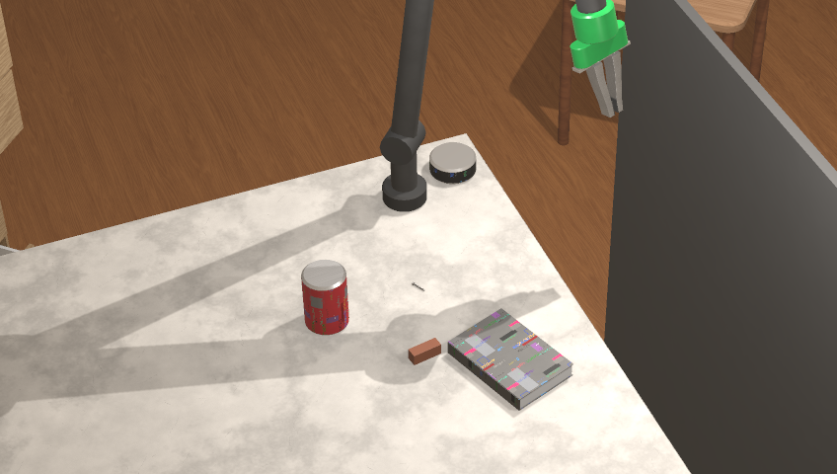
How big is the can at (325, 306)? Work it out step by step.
Actual span ≈ 12.5 cm
Opposite edges: (322, 259), (328, 334)
Apparent span = √((328 - 322)² + (334 - 259)²) = 75 px
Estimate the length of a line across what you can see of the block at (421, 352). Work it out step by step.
Actual span ≈ 5.8 cm
Opposite edges: (408, 358), (440, 344)
Apparent span = √((440 - 408)² + (358 - 344)²) = 35 px
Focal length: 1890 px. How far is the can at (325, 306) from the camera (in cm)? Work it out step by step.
Distance = focal length · actual span / apparent span = 1890 · 12.5 / 75 = 315.0 cm
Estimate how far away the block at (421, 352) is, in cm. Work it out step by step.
Distance = focal length · actual span / apparent span = 1890 · 5.8 / 35 = 313.2 cm
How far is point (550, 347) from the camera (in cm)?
306.4
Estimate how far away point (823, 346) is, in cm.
308.2
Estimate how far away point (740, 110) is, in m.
3.144
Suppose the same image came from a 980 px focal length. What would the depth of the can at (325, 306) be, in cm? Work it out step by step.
Distance = focal length · actual span / apparent span = 980 · 12.5 / 75 = 163.3 cm
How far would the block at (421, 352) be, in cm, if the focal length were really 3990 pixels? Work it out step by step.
Distance = focal length · actual span / apparent span = 3990 · 5.8 / 35 = 661.2 cm
